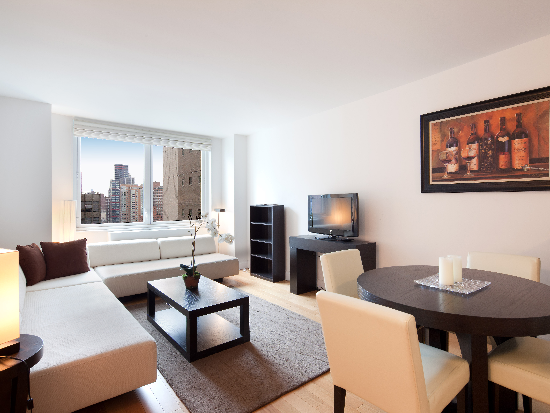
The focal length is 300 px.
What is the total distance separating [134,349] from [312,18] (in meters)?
2.49

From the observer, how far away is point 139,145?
5282 millimetres

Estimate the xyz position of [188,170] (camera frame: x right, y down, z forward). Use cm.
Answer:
(-167, -70, 587)

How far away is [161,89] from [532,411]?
4131mm

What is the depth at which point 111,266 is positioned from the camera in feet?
13.6

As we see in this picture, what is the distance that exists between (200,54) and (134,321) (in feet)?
7.34

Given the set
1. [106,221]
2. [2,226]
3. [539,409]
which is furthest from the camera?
[106,221]

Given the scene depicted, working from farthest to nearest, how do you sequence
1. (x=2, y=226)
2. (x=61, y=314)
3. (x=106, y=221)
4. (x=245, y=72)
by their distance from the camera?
(x=106, y=221) → (x=2, y=226) → (x=245, y=72) → (x=61, y=314)

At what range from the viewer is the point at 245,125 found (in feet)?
16.4

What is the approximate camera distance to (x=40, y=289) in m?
3.06

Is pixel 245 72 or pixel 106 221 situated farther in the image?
pixel 106 221

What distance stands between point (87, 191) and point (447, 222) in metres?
5.01

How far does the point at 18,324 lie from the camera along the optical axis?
1.29 meters

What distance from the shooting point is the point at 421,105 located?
3.11 m

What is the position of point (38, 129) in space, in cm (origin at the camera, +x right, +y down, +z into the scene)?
(-299, -97, 390)

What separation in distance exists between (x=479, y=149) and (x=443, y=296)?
1853 millimetres

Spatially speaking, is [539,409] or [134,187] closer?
[539,409]

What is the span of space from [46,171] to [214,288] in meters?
2.79

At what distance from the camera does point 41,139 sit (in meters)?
3.90

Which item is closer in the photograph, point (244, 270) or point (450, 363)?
point (450, 363)

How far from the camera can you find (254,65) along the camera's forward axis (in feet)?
9.25

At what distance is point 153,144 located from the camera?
17.5 ft

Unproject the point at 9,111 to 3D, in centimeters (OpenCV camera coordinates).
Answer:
(-320, -115, 373)
